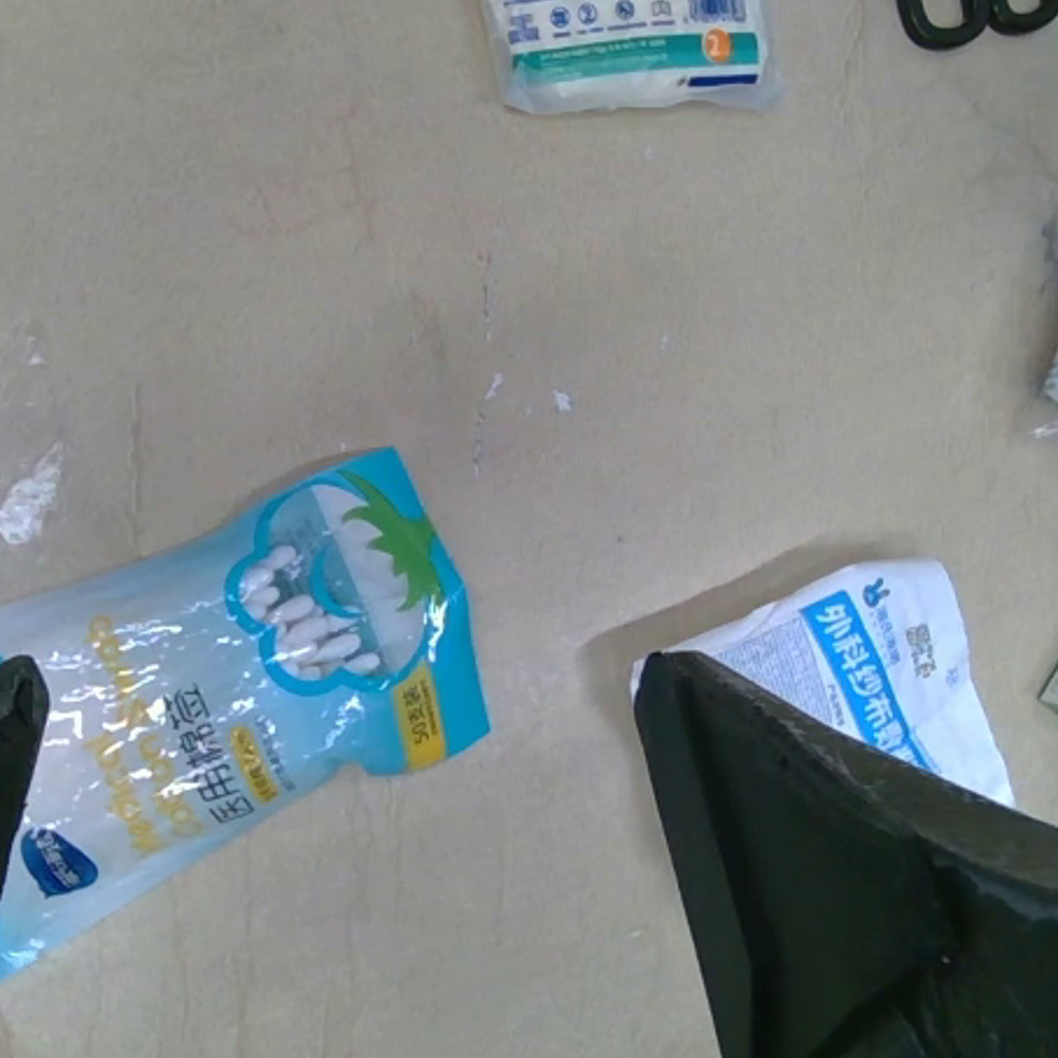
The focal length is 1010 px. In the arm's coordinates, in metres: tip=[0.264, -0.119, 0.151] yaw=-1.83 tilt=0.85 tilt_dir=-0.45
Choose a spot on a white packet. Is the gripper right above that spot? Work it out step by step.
White packet: pixel (628, 22)
Where the gripper would land: (280, 601)
Gap right in the picture ≈ 0.096 m
Gap up in the picture ≈ 0.164 m
Picture right, in the arm's axes = (cos(yaw), sin(yaw)) = (cos(-1.83), sin(-1.83)) = (-0.256, -0.967)
Picture up, in the arm's axes = (-sin(yaw), cos(yaw)) = (0.967, -0.256)
Move = gap right · picture right + gap up · picture up = 0.096 · (-0.256, -0.967) + 0.164 · (0.967, -0.256) = (0.134, -0.135) m
Goal = tip + move = (0.264, -0.119) + (0.134, -0.135) = (0.398, -0.254) m
Distance to move = √(0.134² + (-0.135)²) = 0.190 m
Lined up (within 0.02 m)? 0.190 ≥ 0.02, so no
